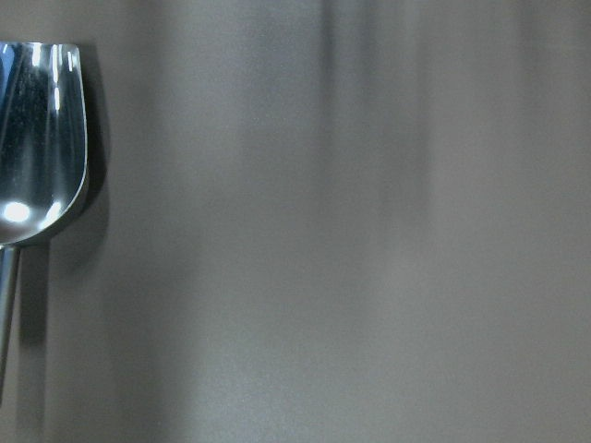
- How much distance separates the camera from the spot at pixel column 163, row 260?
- About 11.9 inches.
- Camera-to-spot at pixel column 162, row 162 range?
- I'd say 12.0 inches.
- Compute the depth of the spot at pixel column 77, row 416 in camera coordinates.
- The depth is 11.6 inches.
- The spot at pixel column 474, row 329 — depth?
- Around 12.4 inches.
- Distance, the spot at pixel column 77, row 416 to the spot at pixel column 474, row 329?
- That's roughly 11.4 inches.
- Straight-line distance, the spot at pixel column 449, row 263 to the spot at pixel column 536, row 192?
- roughly 3.4 inches
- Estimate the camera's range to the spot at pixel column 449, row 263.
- The depth is 12.4 inches.
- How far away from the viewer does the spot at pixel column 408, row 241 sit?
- Depth: 12.4 inches.
